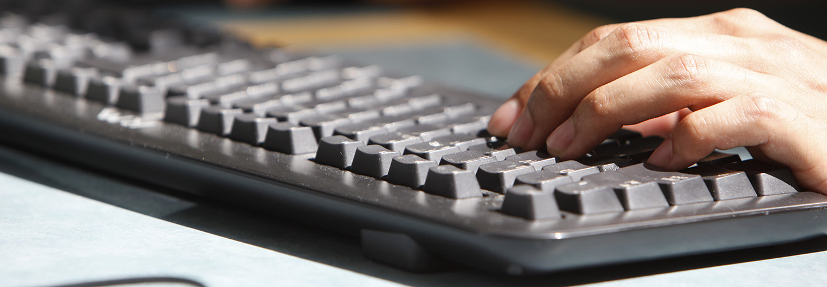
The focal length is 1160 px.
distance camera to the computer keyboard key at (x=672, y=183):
0.287 m
